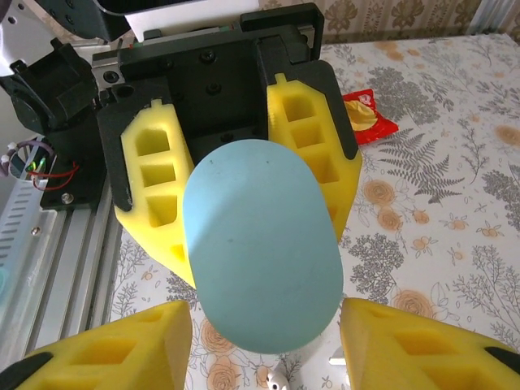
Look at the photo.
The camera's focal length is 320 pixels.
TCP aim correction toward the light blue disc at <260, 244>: 0.2 centimeters left, 2.5 centimeters up
